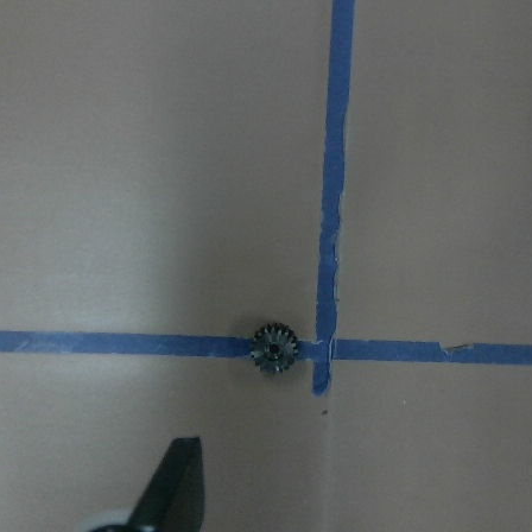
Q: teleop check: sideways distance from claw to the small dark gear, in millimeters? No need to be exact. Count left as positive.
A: +35
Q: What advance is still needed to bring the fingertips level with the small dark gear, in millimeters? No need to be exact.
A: 92
